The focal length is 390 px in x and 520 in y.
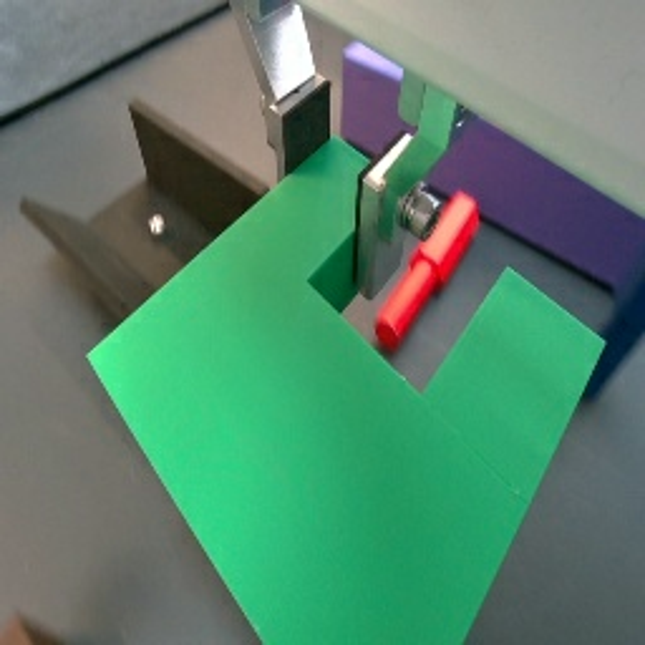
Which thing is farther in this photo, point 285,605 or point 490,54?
point 285,605

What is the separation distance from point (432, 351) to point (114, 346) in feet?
0.532

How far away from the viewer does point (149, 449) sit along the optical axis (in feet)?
0.340

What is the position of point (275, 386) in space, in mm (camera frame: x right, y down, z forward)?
(-11, 14, 111)

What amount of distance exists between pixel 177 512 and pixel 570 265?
25.9 cm

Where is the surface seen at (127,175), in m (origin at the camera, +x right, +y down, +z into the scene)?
(-0.144, -0.084, 0.299)

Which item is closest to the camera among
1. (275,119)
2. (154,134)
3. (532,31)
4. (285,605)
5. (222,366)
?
(532,31)

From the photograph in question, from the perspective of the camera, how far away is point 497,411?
105mm

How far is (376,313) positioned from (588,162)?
17.3 cm

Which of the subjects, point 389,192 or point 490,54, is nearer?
point 490,54

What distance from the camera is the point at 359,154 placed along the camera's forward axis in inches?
6.02

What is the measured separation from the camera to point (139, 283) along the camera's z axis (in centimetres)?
22.3

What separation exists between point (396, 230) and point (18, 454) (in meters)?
0.192

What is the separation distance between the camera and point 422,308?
0.773 feet

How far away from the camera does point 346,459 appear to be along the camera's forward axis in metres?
0.101

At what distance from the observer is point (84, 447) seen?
18.9 cm

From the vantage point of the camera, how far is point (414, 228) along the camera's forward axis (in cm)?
12.5

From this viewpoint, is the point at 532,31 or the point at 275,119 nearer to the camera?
the point at 532,31

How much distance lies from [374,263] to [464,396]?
4.6 cm

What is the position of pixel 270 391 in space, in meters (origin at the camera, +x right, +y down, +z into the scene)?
(-0.012, 0.015, 0.110)

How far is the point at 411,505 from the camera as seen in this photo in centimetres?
9.5

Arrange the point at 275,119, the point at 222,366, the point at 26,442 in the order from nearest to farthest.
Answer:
the point at 222,366
the point at 275,119
the point at 26,442

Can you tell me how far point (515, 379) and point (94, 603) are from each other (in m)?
0.169
